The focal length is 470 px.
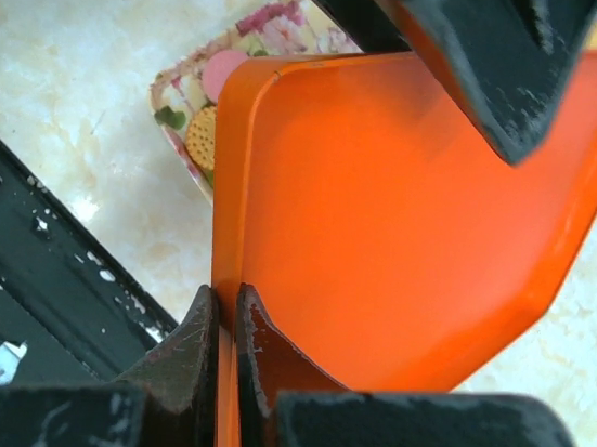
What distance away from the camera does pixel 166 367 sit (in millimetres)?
80

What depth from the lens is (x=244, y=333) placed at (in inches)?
3.92

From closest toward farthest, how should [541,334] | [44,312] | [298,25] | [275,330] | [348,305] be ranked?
[275,330], [348,305], [44,312], [298,25], [541,334]

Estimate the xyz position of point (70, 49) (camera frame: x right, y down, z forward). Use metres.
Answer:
(-0.163, -0.125, 0.319)

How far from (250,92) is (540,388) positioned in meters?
0.511

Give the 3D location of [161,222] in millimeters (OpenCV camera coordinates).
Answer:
(-106, -1, 352)

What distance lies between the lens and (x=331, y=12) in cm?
17.9

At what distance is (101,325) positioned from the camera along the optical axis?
13.27 inches

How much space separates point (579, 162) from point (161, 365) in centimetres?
31.3

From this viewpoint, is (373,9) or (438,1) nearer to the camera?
(438,1)

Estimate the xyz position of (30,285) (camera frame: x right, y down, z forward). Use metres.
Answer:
(-0.193, 0.045, 0.316)

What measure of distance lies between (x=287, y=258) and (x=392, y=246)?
0.064 metres

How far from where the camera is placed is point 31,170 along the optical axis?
315 mm

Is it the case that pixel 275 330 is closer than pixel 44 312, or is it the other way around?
pixel 275 330

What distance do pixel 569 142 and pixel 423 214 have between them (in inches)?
5.18

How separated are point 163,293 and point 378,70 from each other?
0.259m

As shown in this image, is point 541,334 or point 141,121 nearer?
point 141,121

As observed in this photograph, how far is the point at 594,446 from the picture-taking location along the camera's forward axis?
541 millimetres

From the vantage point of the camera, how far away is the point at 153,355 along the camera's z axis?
0.086 metres

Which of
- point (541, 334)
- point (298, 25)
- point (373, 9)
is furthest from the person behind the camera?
point (541, 334)

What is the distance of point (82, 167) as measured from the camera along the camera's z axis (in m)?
0.328

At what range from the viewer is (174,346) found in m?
0.091

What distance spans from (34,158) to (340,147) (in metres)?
0.255
